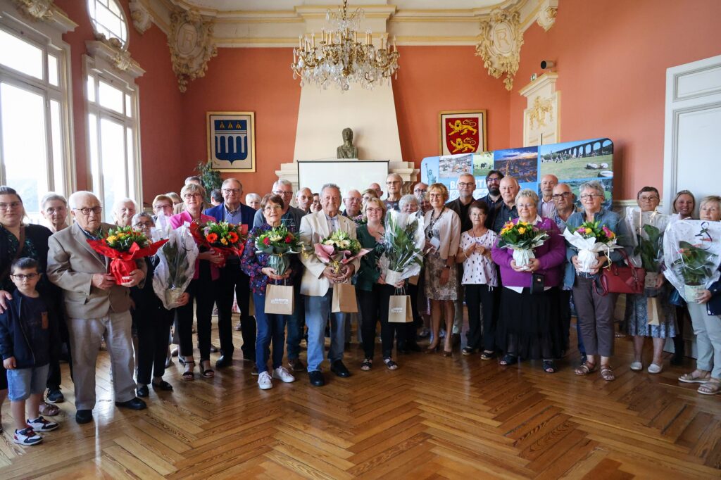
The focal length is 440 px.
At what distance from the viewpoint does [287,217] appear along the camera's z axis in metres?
4.06

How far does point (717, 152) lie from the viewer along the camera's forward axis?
176 inches

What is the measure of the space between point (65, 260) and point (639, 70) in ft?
21.1

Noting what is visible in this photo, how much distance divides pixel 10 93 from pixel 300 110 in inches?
216

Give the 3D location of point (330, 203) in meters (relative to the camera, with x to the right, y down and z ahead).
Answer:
(-0.24, -0.30, 3.57)

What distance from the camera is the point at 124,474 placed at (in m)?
2.31

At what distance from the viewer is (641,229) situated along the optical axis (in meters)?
3.75

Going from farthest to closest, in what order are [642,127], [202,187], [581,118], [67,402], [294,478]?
[581,118] > [642,127] > [202,187] > [67,402] > [294,478]

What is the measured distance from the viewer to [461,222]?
4.38 m

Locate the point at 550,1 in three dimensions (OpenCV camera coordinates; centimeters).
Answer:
(320, -404, 745)

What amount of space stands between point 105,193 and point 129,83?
1.92 m

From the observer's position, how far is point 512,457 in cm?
246

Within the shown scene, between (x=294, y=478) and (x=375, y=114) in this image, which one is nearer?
(x=294, y=478)

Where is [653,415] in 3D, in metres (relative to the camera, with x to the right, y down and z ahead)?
(1.95, 1.17, 2.94)

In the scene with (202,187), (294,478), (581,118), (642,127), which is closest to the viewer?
(294,478)

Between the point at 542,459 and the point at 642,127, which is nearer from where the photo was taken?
the point at 542,459

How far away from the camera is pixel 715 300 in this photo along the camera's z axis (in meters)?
3.33

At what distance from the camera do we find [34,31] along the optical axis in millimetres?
4867

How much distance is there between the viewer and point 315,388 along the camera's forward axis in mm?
3434

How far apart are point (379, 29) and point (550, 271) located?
290 inches

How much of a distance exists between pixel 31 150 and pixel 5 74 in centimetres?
82

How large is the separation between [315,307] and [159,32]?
7517 millimetres
